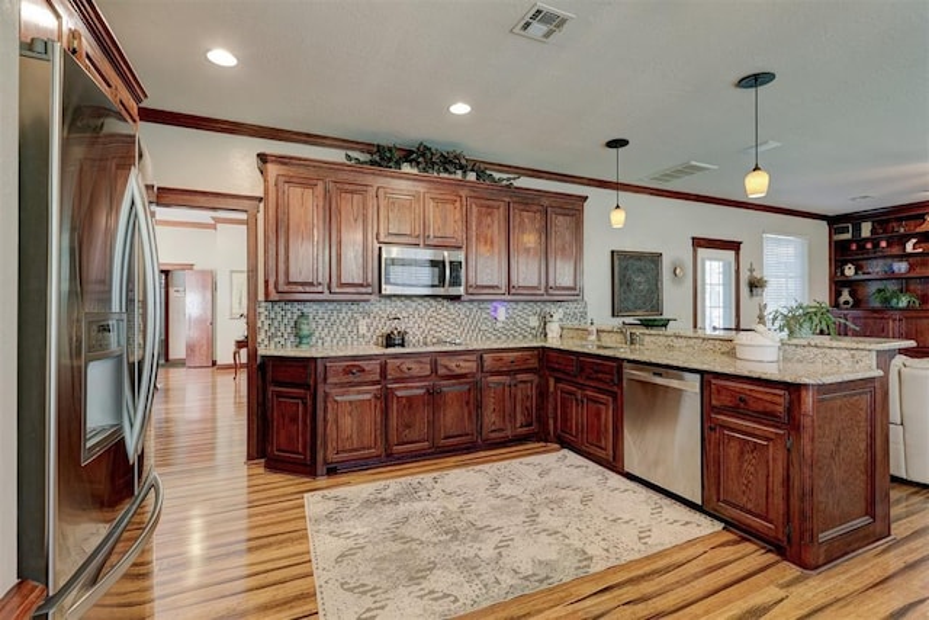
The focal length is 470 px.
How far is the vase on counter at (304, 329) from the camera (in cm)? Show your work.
Edges: (302, 311), (304, 348)
True size: about 31.7 cm
Size in pixels = sqrt((304 - 302)^2 + (348 - 311)^2) = 37 px
Distance from the camera = focal length * true size / size in pixels = 470 * 31.7 / 37 = 402.7 cm
